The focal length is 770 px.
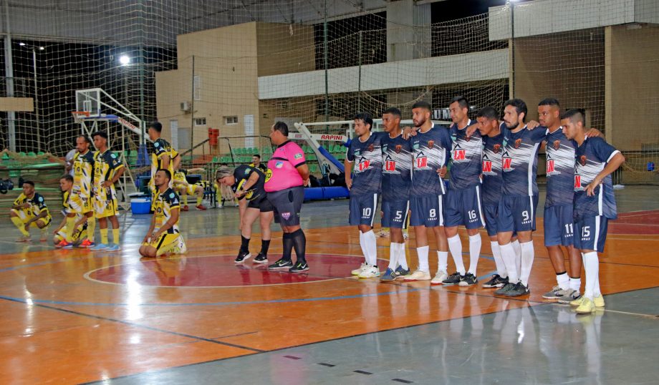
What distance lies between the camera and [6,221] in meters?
21.7

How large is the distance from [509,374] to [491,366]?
0.82 ft

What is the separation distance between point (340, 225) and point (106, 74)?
29874 millimetres

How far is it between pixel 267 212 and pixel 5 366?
6264 millimetres

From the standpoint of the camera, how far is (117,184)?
85.6 ft

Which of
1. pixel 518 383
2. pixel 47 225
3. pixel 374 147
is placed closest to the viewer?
pixel 518 383

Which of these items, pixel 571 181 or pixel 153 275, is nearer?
pixel 571 181

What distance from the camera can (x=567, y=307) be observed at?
7.61 m

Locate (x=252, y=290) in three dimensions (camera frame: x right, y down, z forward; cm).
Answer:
(-90, 115, 900)

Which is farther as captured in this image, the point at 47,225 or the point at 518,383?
the point at 47,225

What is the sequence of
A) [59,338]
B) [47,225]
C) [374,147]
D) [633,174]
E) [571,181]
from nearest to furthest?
[59,338] < [571,181] < [374,147] < [47,225] < [633,174]

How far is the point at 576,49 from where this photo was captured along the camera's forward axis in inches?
1357

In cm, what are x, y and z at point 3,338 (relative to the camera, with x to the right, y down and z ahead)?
(-282, 127, 668)

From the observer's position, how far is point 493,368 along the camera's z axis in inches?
209

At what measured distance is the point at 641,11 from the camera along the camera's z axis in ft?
99.6

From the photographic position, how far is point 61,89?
46250 millimetres

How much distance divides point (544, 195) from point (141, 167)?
1454 cm

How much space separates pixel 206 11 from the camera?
133 ft

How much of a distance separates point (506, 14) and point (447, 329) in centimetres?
2877

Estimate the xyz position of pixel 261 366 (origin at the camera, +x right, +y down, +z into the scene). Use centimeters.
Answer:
(-48, 124, 551)

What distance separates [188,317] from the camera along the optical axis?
746 centimetres

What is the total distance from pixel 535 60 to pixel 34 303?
2970 centimetres
